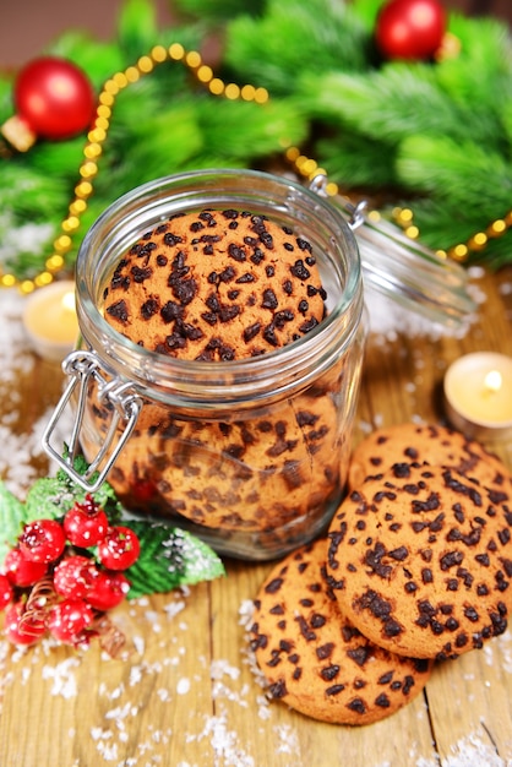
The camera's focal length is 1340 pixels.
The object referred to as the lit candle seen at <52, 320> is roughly 3.5 cm long.
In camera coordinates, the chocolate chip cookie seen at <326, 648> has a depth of 48.7 cm.
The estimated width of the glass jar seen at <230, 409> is 10.8 cm.
